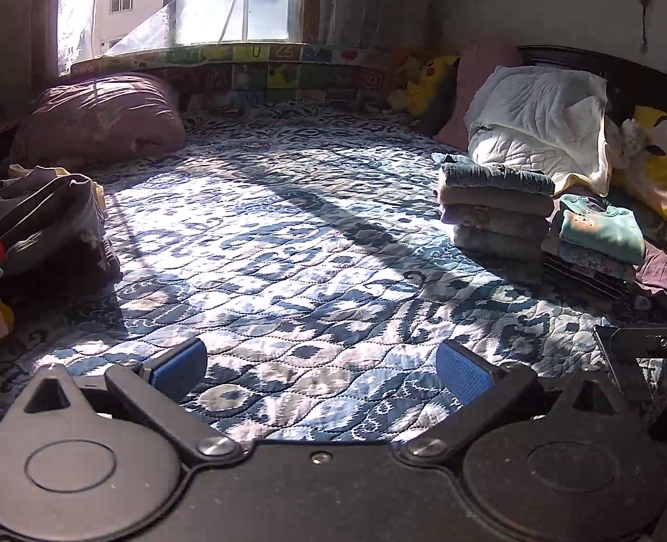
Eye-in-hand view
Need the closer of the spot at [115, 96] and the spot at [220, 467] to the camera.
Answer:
The spot at [220, 467]
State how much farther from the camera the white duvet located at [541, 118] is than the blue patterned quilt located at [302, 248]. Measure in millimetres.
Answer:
~226 millimeters
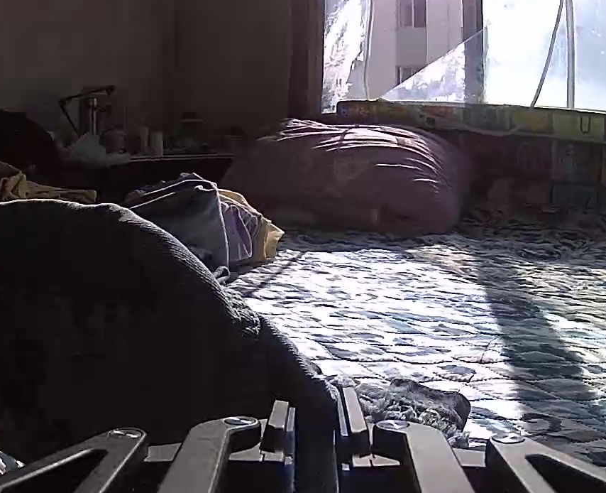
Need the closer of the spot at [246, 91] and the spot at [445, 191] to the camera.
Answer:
The spot at [445, 191]
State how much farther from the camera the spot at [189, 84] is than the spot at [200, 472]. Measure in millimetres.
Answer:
~2369 millimeters
